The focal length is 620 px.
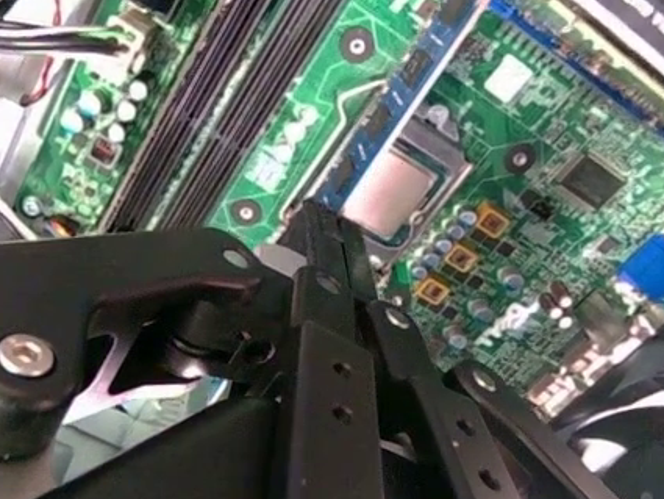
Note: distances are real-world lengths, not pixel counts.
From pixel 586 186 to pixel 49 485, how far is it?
225 mm

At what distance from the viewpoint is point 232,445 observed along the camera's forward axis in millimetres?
79

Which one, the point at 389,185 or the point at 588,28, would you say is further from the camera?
the point at 389,185

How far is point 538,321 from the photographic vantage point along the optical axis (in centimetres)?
27.7

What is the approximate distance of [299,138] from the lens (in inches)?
9.09

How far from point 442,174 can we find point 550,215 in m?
0.05

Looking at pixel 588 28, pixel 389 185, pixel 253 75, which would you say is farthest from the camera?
pixel 389 185

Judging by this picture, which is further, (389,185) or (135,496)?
(389,185)

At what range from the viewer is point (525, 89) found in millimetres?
229

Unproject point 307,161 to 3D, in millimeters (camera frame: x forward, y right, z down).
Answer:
(237, -10, -33)

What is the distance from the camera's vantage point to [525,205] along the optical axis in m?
0.25

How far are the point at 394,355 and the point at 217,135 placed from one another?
133 millimetres

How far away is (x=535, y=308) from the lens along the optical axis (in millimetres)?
274

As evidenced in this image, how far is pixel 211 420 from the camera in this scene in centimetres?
8.2

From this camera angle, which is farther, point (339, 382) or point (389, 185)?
point (389, 185)

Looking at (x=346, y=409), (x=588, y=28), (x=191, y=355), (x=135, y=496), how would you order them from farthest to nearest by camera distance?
(x=588, y=28), (x=191, y=355), (x=346, y=409), (x=135, y=496)

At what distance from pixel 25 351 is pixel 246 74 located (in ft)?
0.53

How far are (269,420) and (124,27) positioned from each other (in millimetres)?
148

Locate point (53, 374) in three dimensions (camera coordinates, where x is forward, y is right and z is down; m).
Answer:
(0.071, -0.033, 0.015)

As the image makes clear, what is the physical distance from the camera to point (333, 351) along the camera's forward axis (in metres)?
0.10

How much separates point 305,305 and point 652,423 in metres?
0.16

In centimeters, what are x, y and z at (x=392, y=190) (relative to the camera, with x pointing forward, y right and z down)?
(23.7, 2.2, -2.2)

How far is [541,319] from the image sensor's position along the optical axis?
0.908 feet
